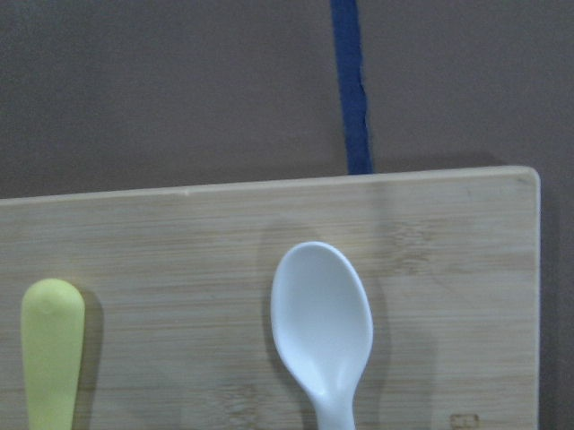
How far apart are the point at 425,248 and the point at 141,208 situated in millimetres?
100

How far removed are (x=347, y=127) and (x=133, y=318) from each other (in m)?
0.10

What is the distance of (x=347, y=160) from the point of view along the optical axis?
6.12 inches

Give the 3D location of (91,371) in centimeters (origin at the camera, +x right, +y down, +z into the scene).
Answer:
(-7.3, 5.8, 15.6)

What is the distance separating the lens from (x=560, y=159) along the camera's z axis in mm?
149

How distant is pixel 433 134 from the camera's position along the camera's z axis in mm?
152

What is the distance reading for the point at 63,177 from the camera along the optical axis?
0.541ft

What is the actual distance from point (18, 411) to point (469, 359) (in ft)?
0.56

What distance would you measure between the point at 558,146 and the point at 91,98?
17.4cm

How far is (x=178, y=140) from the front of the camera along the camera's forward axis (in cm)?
15.9

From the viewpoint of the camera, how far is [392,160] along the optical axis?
0.15 metres

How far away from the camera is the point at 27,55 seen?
16.0 centimetres

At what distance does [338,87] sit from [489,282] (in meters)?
0.09

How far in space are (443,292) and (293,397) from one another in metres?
0.07

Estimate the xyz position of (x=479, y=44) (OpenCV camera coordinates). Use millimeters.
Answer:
(68, -61, 147)

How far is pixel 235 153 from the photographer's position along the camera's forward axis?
158mm

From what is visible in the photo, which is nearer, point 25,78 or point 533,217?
point 533,217

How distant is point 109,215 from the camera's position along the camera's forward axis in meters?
0.15

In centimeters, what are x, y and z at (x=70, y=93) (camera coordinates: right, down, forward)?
(-8.4, -4.8, 16.1)

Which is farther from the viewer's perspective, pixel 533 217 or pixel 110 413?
pixel 110 413
